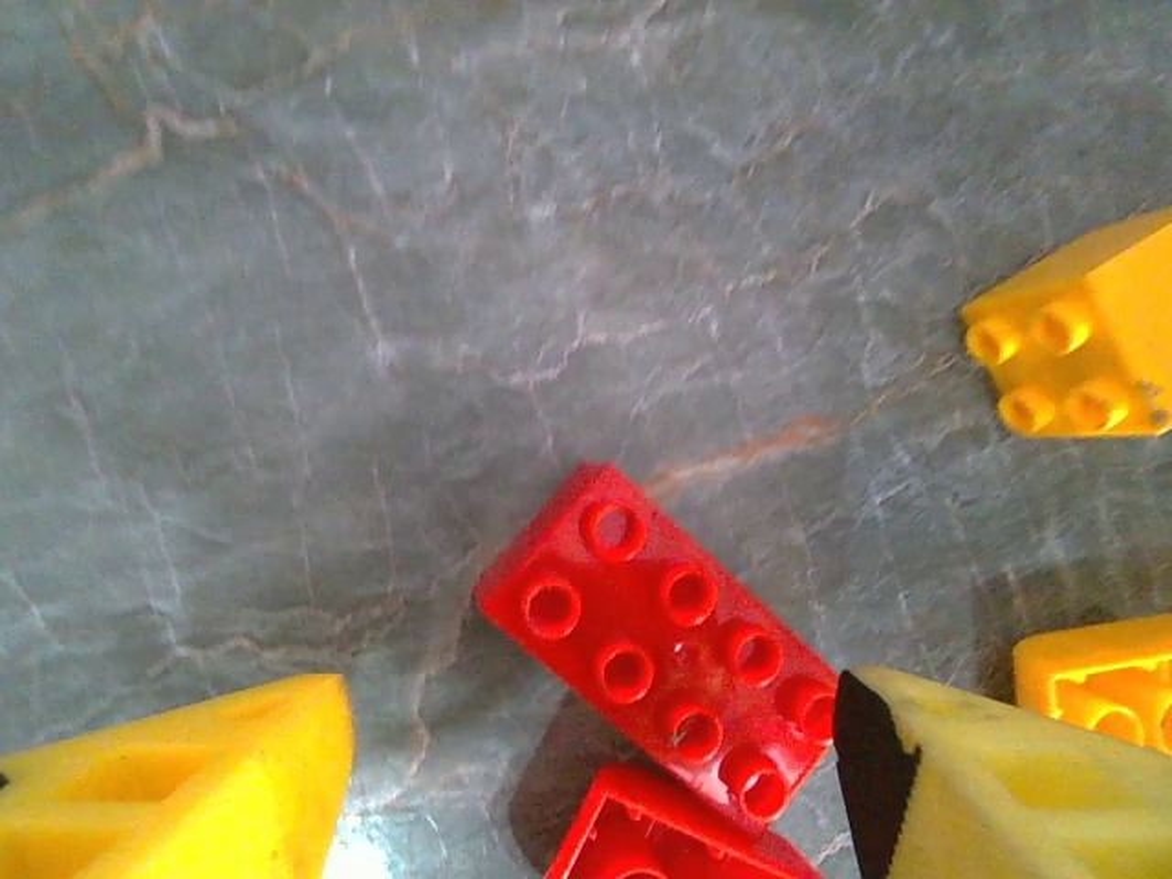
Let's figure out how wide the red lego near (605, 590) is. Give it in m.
I'd say 0.031 m.

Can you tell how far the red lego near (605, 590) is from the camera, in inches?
The red lego near (605, 590) sits about 4.5 in away.

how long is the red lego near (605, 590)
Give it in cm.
It measures roughly 6.3 cm.

